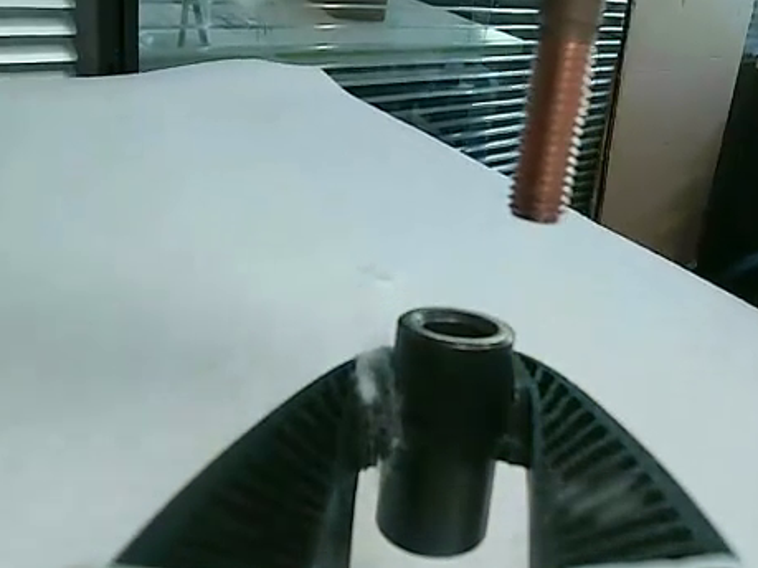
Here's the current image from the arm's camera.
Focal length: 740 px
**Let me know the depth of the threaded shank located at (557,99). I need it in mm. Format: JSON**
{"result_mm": 113}

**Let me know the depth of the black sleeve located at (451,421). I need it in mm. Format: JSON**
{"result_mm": 121}

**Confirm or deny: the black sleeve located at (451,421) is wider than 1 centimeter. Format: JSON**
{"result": true}

